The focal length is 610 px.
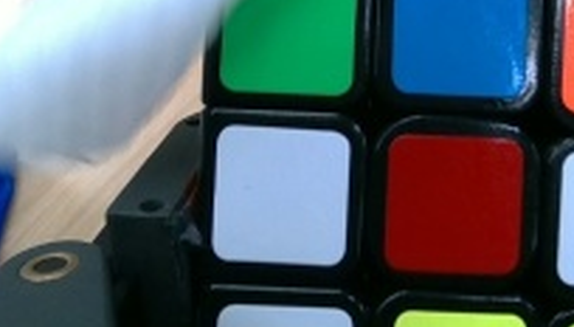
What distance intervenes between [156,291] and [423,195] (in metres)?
0.035

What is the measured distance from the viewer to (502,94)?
71 mm

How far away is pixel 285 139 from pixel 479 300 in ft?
0.101

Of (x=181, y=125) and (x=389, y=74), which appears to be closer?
(x=389, y=74)

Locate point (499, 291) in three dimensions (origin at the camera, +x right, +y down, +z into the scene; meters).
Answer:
(0.026, 0.016, 0.074)

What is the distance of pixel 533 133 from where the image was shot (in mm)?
75

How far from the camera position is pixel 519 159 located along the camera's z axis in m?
0.071

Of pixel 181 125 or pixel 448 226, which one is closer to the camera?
pixel 448 226

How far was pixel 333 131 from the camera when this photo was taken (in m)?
0.075

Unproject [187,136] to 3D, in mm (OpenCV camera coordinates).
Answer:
(-15, -4, 97)

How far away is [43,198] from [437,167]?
178 mm

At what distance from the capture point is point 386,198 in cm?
7.5

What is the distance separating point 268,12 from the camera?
0.076 meters

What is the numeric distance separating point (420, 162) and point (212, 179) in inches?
1.02

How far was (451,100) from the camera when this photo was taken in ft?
0.238

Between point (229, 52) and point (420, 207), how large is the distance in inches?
1.20

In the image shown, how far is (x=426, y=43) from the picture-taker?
72 mm

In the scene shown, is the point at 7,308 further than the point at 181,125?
No

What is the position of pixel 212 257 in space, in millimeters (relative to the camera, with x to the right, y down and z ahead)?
(-9, 12, 79)

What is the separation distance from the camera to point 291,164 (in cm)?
7.6
